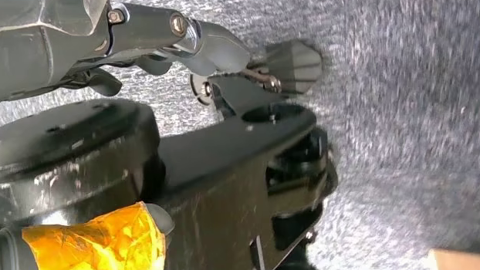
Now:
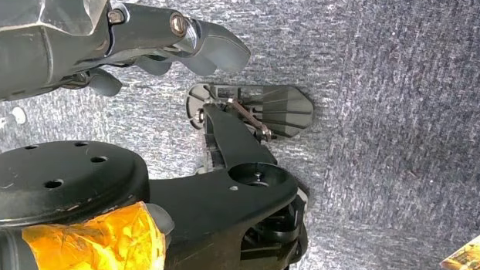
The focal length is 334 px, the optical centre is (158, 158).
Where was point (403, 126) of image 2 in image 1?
[421, 57]
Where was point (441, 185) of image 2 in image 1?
[474, 111]
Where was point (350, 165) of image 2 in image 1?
[371, 110]
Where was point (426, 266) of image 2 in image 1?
[474, 201]
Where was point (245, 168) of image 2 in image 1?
[259, 113]
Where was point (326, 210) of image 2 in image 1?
[353, 162]
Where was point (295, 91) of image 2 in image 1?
[299, 45]
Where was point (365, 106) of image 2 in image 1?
[376, 45]
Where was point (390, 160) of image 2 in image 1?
[413, 95]
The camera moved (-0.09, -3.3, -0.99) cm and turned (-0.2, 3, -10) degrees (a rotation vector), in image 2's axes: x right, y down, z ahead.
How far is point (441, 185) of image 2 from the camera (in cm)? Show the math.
Match in image 1: (474, 111)
Lens distortion: small
Corrected for the turn = (474, 111) rotated by (0.2, -3, 10) degrees = (446, 164)
Disparity in y = 164 - 185 = -21 px
Pixels from centre = 164 - 158 = 6 px
Depth = (focal length · move down - pixels from centre · move ahead) / disparity = (334 · (-3.3) - 6 · (-0.99)) / (-21) = (-1102.2 - (-5.94)) / (-21) = -1096.26 / (-21) = 52.2 cm
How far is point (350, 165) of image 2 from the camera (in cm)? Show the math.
Match in image 1: (371, 110)
Lens distortion: small
Corrected for the turn = (371, 110) rotated by (0.2, -3, 10) degrees = (352, 145)
Disparity in y = 145 - 165 = -20 px
Pixels from centre = 145 - 158 = -13 px
Depth = (focal length · move down - pixels from centre · move ahead) / disparity = (334 · (-3.3) - (-13) · (-0.99)) / (-20) = (-1102.2 - 12.87) / (-20) = -1115.07 / (-20) = 55.8 cm
